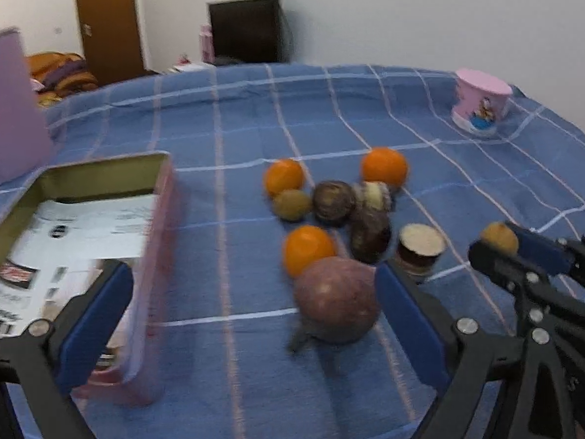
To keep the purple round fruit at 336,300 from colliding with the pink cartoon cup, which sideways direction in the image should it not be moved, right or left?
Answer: right
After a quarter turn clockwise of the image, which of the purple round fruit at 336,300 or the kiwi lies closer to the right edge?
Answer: the kiwi
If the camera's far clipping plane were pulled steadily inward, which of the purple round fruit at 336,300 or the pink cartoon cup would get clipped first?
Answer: the pink cartoon cup
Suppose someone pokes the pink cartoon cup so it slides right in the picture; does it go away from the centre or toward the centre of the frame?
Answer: away from the centre
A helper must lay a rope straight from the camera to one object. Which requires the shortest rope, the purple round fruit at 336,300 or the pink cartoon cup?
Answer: the purple round fruit
